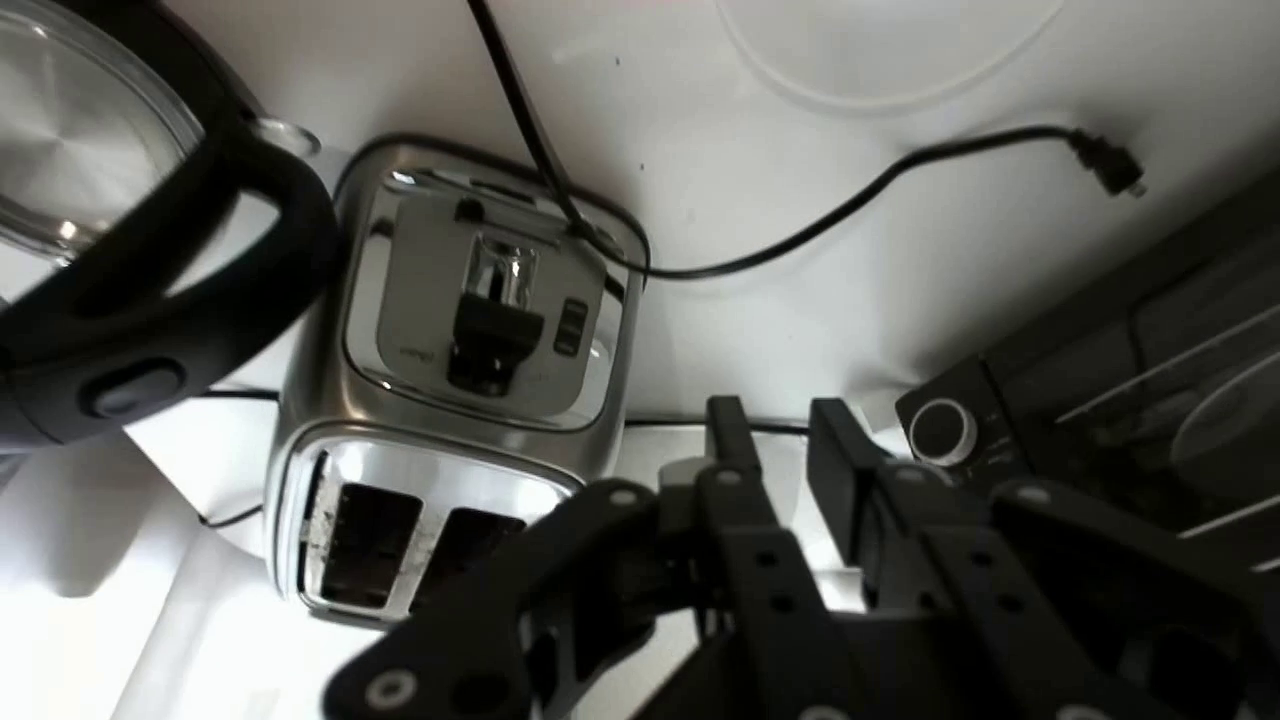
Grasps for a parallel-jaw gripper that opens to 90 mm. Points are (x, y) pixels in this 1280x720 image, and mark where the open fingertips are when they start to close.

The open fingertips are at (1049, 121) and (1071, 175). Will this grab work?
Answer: No

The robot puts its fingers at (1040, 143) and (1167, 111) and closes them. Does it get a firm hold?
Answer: No

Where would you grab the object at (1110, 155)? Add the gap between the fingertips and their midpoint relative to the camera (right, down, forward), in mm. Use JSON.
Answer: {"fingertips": [[1065, 175], [1138, 122]], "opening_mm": 40, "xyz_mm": [244, -114, 392]}

